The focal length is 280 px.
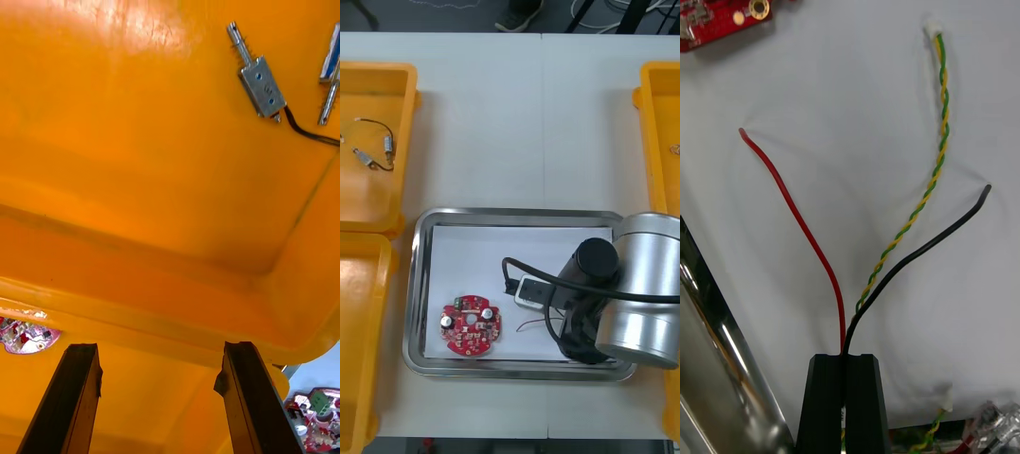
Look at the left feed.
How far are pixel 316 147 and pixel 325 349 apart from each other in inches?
4.99

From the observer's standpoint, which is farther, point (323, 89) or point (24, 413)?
point (24, 413)

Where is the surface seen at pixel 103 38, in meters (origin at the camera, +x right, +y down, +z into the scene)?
(-0.034, -0.104, 0.158)

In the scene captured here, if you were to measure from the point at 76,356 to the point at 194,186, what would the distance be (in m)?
0.13

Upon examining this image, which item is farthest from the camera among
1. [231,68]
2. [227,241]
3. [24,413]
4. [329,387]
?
[24,413]

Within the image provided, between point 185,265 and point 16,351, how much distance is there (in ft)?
0.55

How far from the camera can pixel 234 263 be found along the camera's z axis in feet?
0.72

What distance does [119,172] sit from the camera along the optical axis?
0.19 m

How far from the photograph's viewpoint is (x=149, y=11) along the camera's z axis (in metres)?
0.15

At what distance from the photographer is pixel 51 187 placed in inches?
7.77

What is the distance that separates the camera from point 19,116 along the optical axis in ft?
0.58

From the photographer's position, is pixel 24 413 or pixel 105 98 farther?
pixel 24 413

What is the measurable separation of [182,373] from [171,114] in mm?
242

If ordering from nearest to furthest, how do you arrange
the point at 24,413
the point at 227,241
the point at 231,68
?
the point at 231,68, the point at 227,241, the point at 24,413

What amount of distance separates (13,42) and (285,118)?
6.64 inches

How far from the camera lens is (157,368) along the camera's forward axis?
275 millimetres

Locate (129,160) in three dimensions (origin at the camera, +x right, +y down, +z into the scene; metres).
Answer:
(-0.022, -0.040, 0.188)

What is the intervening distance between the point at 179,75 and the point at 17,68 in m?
0.10

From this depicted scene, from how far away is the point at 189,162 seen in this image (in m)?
0.19

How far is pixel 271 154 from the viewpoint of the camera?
0.18 metres

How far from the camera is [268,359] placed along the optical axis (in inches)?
6.78

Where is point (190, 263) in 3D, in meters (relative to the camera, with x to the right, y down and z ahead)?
(0.021, 0.034, 0.216)

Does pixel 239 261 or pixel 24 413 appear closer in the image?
pixel 239 261
